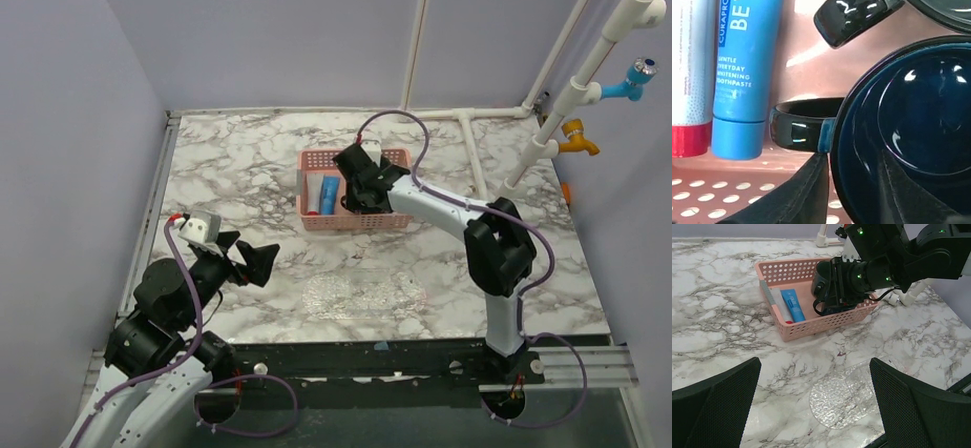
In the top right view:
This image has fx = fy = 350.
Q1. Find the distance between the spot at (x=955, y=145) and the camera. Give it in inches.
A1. I'd say 7.3 in.

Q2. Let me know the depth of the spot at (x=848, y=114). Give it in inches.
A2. The depth is 5.0 in.

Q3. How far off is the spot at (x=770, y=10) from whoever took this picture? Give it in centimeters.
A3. It's 19.2 cm away.

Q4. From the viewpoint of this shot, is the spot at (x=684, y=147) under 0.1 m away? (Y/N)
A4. N

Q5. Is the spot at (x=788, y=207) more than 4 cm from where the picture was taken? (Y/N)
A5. Y

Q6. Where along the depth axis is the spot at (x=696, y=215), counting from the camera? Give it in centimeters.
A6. Depth: 18.7 cm.

